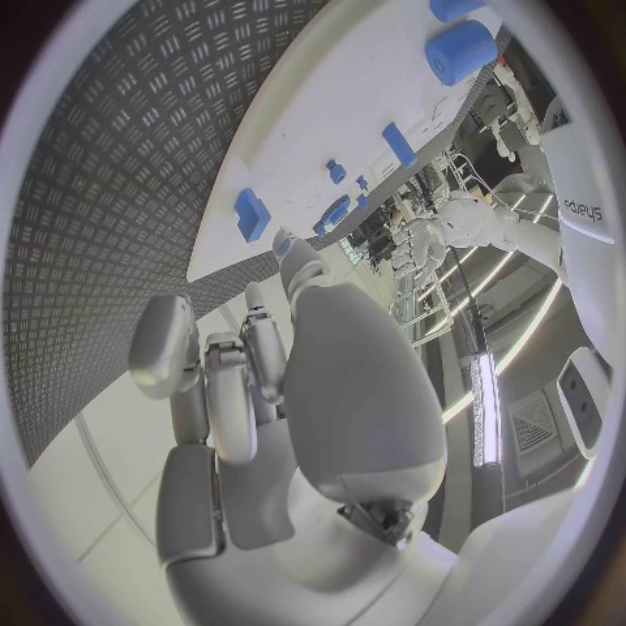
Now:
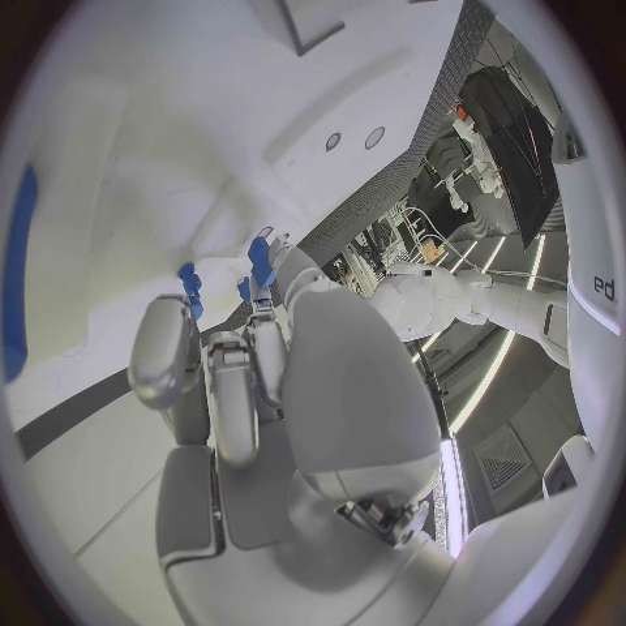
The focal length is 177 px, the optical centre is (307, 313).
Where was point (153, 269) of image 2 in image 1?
[354, 172]
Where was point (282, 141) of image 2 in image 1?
[409, 131]
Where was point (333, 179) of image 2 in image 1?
[416, 142]
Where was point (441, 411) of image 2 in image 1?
[481, 332]
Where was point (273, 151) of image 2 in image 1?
[405, 134]
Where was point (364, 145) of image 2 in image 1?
[432, 127]
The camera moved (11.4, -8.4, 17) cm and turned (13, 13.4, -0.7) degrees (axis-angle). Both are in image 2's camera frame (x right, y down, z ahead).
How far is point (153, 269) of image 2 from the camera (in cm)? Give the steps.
Same point in image 1: (354, 172)
Lens distortion: too large to triangulate
Depth by eye ≈ 8.8 cm
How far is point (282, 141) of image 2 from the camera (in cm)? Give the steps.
Same point in image 1: (409, 131)
Lens distortion: too large to triangulate
Depth by eye ≈ 8.1 cm
